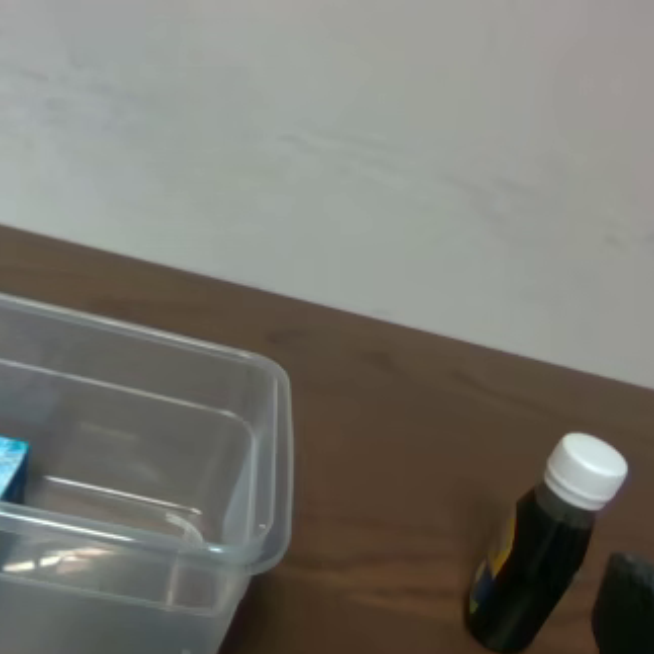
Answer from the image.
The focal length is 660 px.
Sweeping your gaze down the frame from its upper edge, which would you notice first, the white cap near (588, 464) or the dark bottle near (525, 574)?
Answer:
the white cap
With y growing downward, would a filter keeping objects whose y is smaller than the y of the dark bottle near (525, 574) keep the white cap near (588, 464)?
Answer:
yes
